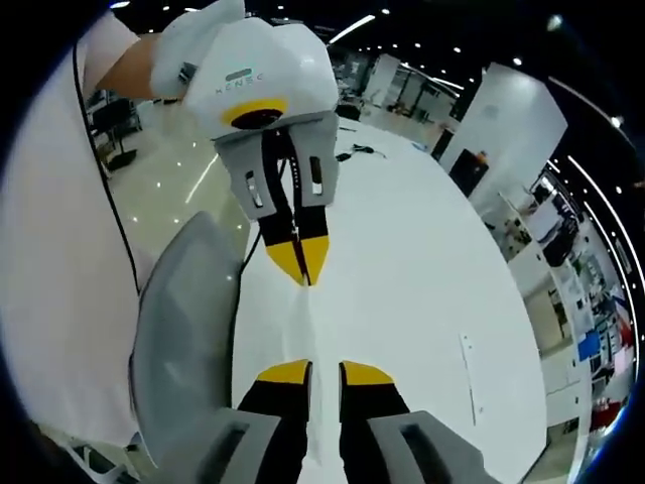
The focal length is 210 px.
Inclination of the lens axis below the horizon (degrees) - 46 deg
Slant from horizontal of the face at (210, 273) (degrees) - 57 deg
